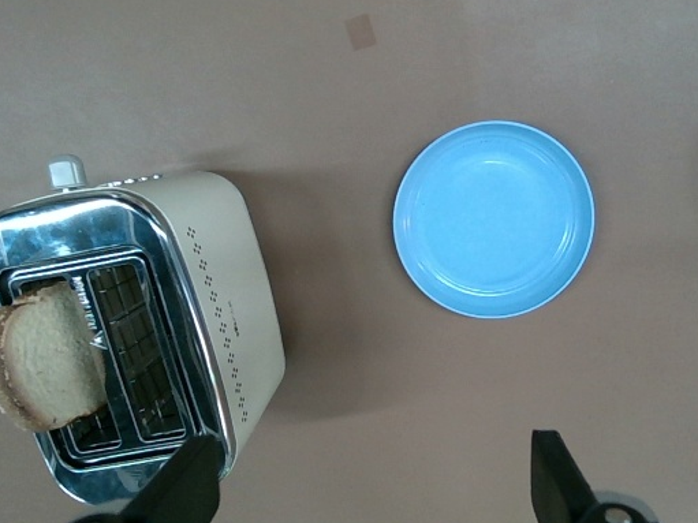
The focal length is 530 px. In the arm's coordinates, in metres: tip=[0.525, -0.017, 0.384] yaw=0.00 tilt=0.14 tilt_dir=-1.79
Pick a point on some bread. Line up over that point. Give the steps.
Bread: at (41, 359)
Going straight down, the gripper lands at: (412, 218)
Error right in the image ≈ -0.257 m
Error up in the image ≈ -0.062 m
Image right, in the arm's axes = (cos(yaw), sin(yaw)) = (cos(0.00), sin(0.00)) = (1.000, 0.000)
Image up, in the arm's axes = (-sin(yaw), cos(yaw)) = (0.000, 1.000)
Move = error right · image right + error up · image up = -0.257 · (1.000, 0.000) + (-0.062) · (0.000, 1.000) = (-0.257, -0.062) m
Goal = tip + move = (0.525, -0.017) + (-0.257, -0.062) = (0.268, -0.079) m
Distance to move = √((-0.257)² + (-0.062)²) = 0.264 m
Lined up before moving (within 0.02 m)? 0.264 ≥ 0.02, so no
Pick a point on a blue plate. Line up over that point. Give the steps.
Blue plate: at (493, 202)
Going straight down, the gripper lands at: (412, 218)
Error right in the image ≈ 0.082 m
Error up in the image ≈ 0.014 m
Image right, in the arm's axes = (cos(yaw), sin(yaw)) = (cos(0.00), sin(0.00)) = (1.000, 0.000)
Image up, in the arm's axes = (-sin(yaw), cos(yaw)) = (0.000, 1.000)
Move = error right · image right + error up · image up = 0.082 · (1.000, 0.000) + 0.014 · (0.000, 1.000) = (0.082, 0.014) m
Goal = tip + move = (0.525, -0.017) + (0.082, 0.014) = (0.607, -0.003) m
Distance to move = √(0.082² + 0.014²) = 0.083 m
Lined up before moving (within 0.02 m)? 0.083 ≥ 0.02, so no
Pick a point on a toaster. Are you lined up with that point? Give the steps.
Toaster: at (156, 253)
Going straight down, the gripper lands at: (412, 218)
Error right in the image ≈ -0.177 m
Error up in the image ≈ 0.008 m (as if seen from straight overhead; perspective puts the point's pixel below the landing spot)
Image right, in the arm's axes = (cos(yaw), sin(yaw)) = (cos(0.00), sin(0.00)) = (1.000, 0.000)
Image up, in the arm's axes = (-sin(yaw), cos(yaw)) = (0.000, 1.000)
Move = error right · image right + error up · image up = -0.177 · (1.000, 0.000) + 0.008 · (0.000, 1.000) = (-0.177, 0.008) m
Goal = tip + move = (0.525, -0.017) + (-0.177, 0.008) = (0.348, -0.009) m
Distance to move = √((-0.177)² + 0.008²) = 0.177 m
Lined up (within 0.02 m)? 0.177 ≥ 0.02, so no
